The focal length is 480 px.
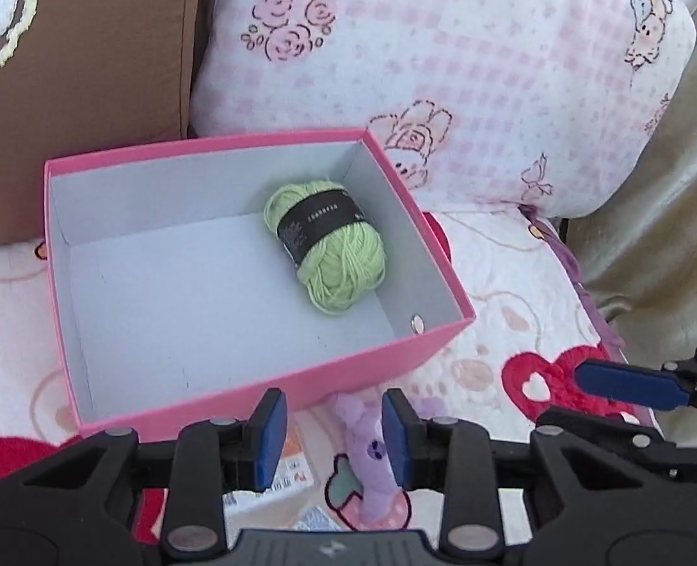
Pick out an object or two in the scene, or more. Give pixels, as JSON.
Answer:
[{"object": "pink box", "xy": [251, 396]}]

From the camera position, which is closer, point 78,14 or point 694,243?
point 78,14

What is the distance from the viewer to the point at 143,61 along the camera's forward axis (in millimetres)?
299

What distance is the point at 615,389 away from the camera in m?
0.197

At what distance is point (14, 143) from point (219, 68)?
0.179 metres

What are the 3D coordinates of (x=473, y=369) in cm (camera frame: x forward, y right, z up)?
(45.5, 12.3, -8.5)

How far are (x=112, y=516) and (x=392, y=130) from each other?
16.78 inches

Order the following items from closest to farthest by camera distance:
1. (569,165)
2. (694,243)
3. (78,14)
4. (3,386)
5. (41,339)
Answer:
(78,14)
(3,386)
(41,339)
(569,165)
(694,243)

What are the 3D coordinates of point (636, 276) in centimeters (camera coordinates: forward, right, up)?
(81.1, 56.3, 1.4)

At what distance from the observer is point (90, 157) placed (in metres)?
0.308

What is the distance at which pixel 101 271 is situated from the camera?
14.91 inches

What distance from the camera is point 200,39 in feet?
1.181

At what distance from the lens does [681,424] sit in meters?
0.634

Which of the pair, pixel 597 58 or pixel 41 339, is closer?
pixel 41 339

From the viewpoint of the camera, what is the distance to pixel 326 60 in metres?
0.363

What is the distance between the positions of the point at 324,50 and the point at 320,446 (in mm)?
322

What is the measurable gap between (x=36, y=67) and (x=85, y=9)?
0.171 feet

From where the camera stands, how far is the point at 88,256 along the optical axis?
1.252ft
